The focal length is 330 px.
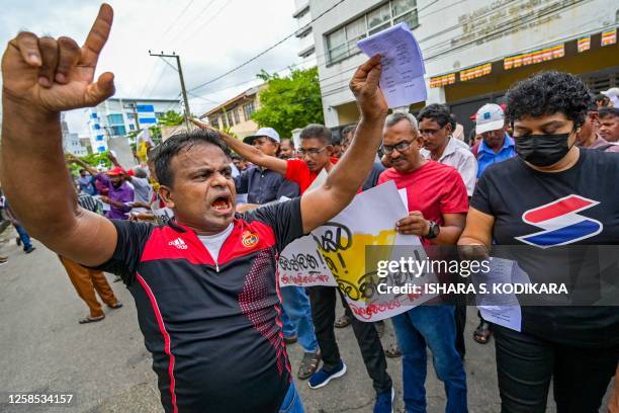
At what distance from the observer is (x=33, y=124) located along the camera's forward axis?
85cm

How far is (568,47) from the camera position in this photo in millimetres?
9625

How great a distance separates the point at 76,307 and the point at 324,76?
15.7m

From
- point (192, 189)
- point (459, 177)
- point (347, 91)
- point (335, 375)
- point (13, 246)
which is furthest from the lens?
point (347, 91)

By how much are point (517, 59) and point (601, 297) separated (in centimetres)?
1093

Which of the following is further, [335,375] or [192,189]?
[335,375]

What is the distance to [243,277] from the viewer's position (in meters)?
1.38

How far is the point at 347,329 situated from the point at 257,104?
28509mm

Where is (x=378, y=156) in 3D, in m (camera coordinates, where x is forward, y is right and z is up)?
(4.83, 1.02, 0.74)

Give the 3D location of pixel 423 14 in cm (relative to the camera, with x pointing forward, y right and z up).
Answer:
(1245, 434, 730)

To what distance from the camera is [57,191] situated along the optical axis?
0.97 meters

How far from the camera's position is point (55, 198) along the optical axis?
3.20 ft

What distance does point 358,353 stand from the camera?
3133 mm

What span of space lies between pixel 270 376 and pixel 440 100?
515 inches

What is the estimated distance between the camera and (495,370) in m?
2.68

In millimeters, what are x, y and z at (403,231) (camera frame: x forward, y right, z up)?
(1830, 524, -139)

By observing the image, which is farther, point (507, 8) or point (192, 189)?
point (507, 8)

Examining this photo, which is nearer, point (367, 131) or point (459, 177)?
point (367, 131)

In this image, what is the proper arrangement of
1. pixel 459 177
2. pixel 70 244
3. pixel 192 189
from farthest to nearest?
pixel 459 177 → pixel 192 189 → pixel 70 244

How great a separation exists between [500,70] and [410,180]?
40.7ft

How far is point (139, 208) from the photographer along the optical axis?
568 cm

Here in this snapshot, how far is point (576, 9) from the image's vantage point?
8.87 m

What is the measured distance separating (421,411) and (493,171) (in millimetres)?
1601
